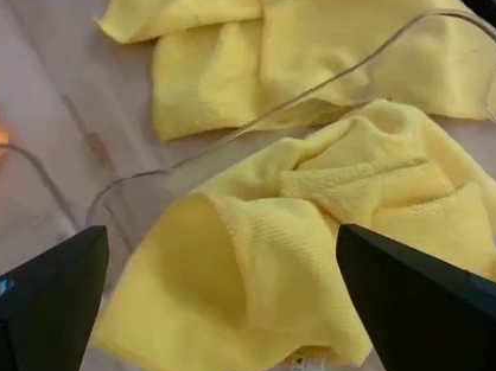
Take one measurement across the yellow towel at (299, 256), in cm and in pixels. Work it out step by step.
Real size: about 13.3 cm
Edges: (247, 157), (356, 364)
Apparent size = sqrt((356 - 247)^2 + (364 - 157)^2) = 234 px
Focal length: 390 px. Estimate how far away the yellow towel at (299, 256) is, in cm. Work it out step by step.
Distance = focal length * real size / apparent size = 390 * 13.3 / 234 = 22.2 cm
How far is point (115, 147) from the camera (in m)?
0.32
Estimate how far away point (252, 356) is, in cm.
21.0
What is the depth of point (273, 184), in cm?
25.0
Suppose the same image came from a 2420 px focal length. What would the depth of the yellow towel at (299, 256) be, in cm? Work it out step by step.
Distance = focal length * real size / apparent size = 2420 * 13.3 / 234 = 137.5 cm
